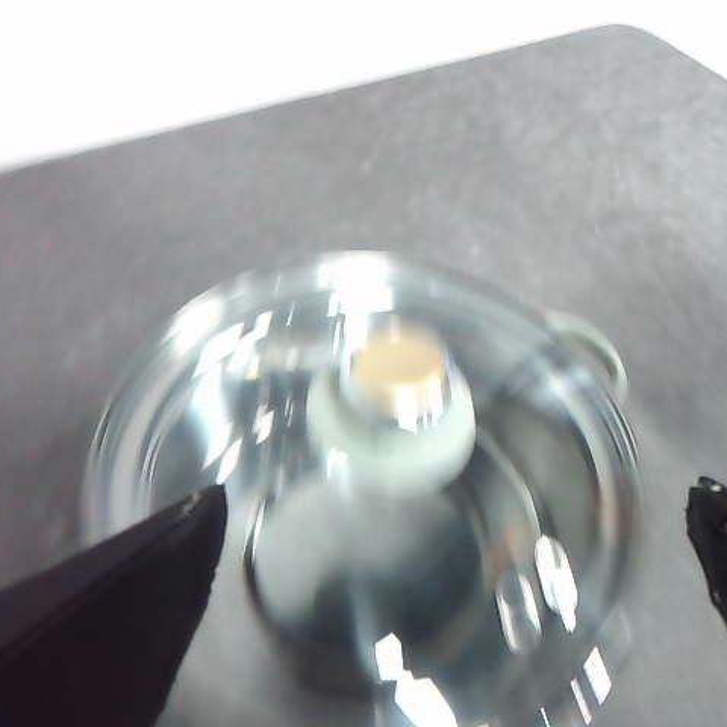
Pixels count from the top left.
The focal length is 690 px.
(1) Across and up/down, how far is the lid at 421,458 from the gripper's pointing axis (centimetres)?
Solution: It's 1.6 centimetres left and 6.6 centimetres down in the gripper's frame.
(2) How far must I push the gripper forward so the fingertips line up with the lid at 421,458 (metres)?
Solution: That'd be 0.140 metres.
